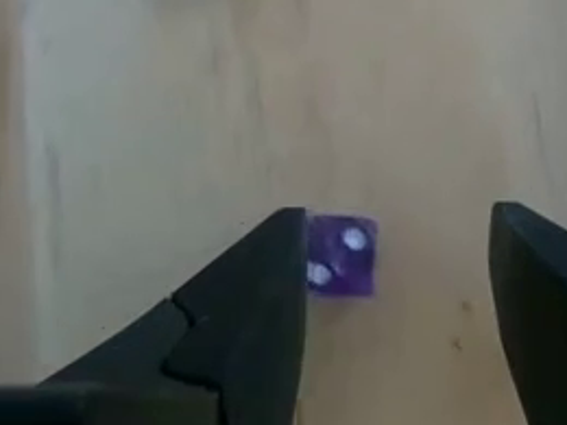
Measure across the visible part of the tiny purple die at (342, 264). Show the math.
Physical span ~ 1.4 cm
Endpoints: (342, 214), (342, 297)
Apparent span = 297 - 214 = 83 px
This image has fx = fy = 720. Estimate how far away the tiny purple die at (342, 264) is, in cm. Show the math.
Depth = focal length * physical span / apparent span = 720 * 1.4 / 83 = 12.1 cm
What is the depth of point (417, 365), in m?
0.124
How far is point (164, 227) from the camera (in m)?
0.132
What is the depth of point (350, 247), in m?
0.117
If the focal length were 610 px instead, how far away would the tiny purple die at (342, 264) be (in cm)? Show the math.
Depth = focal length * physical span / apparent span = 610 * 1.4 / 83 = 10.3 cm
